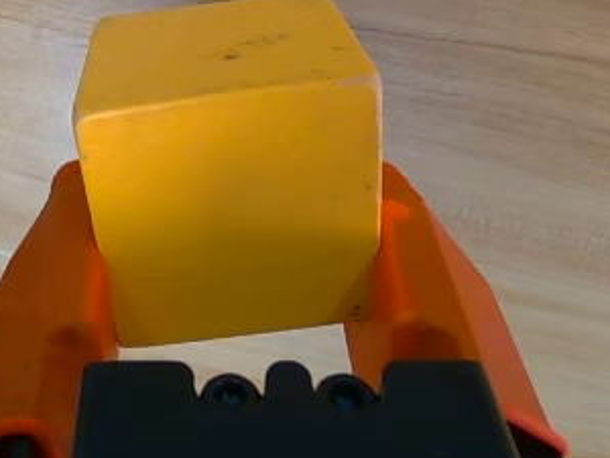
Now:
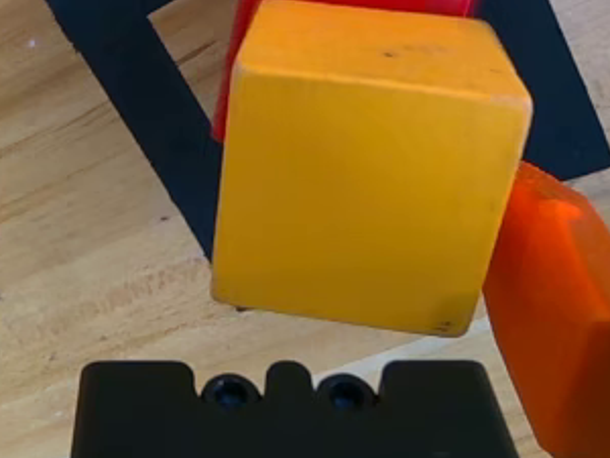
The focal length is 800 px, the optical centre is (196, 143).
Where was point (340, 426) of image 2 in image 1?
on the gripper
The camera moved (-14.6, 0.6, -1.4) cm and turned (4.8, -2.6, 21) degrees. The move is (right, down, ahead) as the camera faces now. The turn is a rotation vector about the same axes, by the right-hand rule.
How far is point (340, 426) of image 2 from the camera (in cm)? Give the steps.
Same point in image 1: it moves with the camera, so can't triangulate
Depth ≈ 7.6 cm
